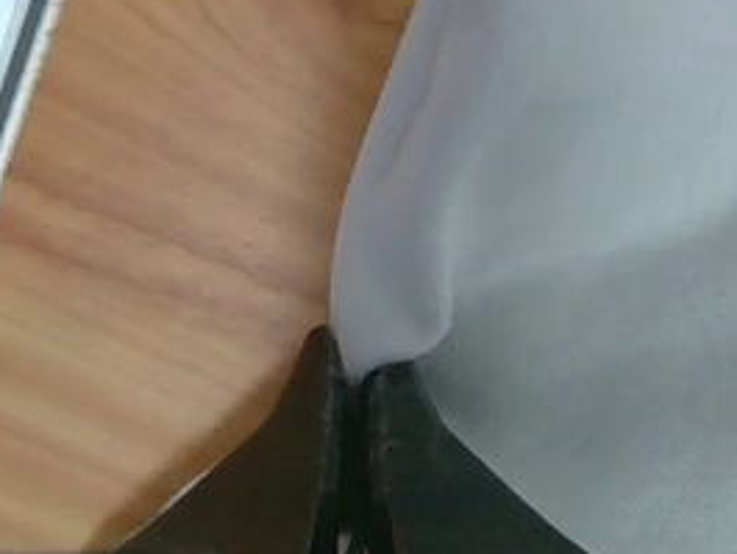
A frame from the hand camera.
Which of point (x=513, y=505) or point (x=293, y=263) is the shorter distance from the camera?
Answer:
point (x=513, y=505)
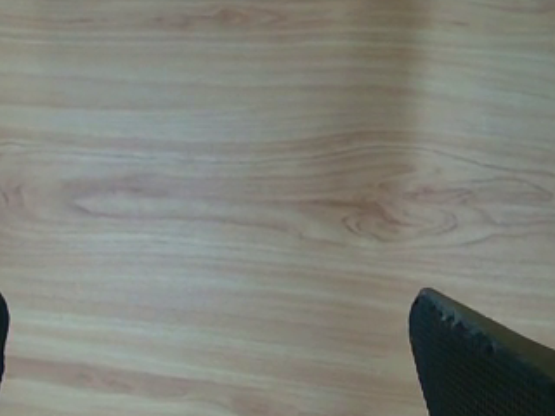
Which of point (x=110, y=356) or point (x=408, y=104) is the shorter distance from the camera?
Answer:
point (x=408, y=104)
